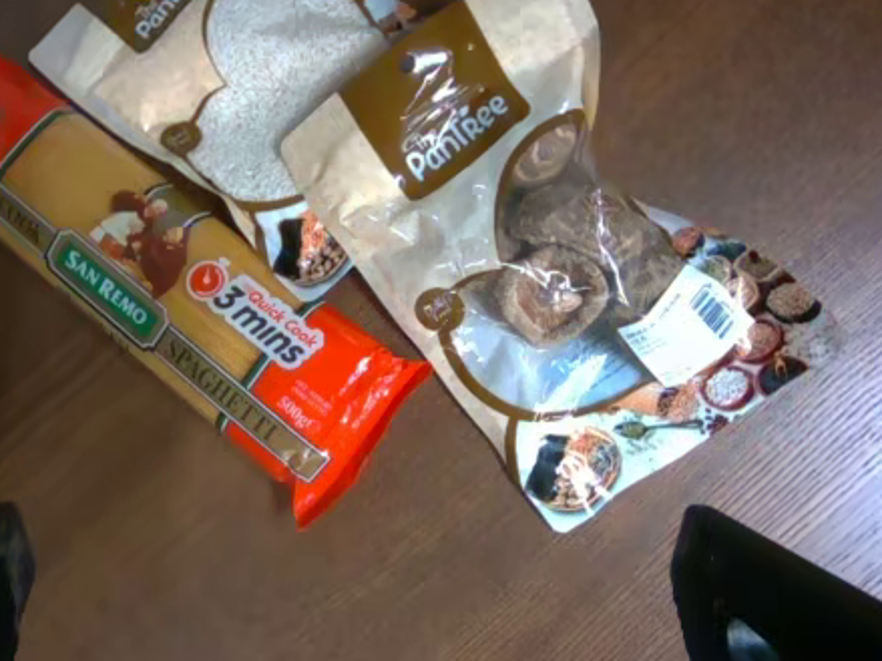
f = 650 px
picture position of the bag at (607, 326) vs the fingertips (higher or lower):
Higher.
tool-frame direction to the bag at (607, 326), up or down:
Down.
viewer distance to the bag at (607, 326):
11.7 inches.
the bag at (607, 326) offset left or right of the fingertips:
4.5 inches right.
